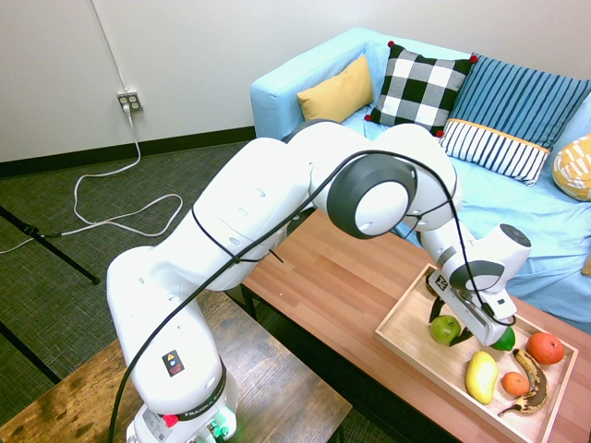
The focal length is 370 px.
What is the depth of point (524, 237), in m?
0.70
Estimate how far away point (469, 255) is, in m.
0.69
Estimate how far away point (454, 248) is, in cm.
71.0
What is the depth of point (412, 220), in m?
0.56
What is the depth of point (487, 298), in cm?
76.1
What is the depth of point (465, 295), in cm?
79.7
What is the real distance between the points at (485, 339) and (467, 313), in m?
0.06
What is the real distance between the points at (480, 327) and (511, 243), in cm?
22.0
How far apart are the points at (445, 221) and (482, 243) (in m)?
0.21
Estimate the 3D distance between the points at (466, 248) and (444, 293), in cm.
22.5
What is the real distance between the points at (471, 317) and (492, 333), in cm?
5.9
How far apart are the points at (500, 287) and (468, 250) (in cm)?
13.9
